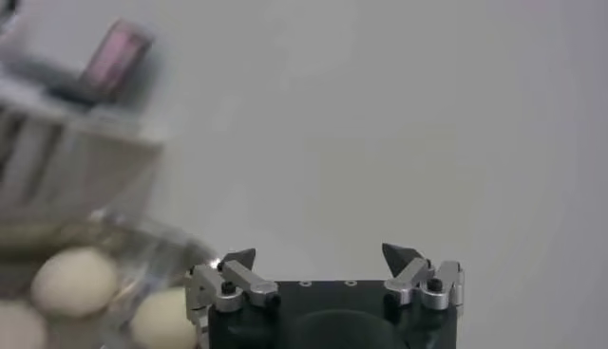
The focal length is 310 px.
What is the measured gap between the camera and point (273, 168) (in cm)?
68.0

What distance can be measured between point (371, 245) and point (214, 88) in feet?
1.979

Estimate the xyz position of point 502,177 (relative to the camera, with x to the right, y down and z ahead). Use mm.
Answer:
(283, -4, 450)

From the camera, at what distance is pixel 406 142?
53.7cm

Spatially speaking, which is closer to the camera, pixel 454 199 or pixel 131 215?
pixel 454 199

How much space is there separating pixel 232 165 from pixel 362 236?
0.370m

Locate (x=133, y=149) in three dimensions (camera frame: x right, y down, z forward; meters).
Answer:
(-0.565, -0.101, 1.015)

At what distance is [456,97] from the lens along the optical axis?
1.676 feet

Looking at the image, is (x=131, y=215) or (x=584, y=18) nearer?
(x=584, y=18)

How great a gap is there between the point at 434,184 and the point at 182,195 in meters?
0.628

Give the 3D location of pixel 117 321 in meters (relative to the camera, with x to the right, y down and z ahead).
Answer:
(-0.203, 0.152, 0.332)

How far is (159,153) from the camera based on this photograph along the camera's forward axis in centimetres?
93.2

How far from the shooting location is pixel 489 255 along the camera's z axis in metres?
0.434

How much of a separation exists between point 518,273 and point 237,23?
33.72 inches

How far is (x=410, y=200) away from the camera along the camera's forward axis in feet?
1.671

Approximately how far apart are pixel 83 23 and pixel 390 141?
1.288m

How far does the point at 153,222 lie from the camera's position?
2.879 feet

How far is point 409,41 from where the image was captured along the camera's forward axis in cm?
58.3

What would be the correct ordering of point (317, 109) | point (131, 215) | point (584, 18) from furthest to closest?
point (131, 215)
point (317, 109)
point (584, 18)

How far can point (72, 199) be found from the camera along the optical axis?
1.185 meters

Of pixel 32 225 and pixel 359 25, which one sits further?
pixel 359 25

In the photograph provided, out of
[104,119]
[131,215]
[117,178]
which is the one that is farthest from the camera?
[117,178]

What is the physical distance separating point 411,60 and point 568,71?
0.761 feet
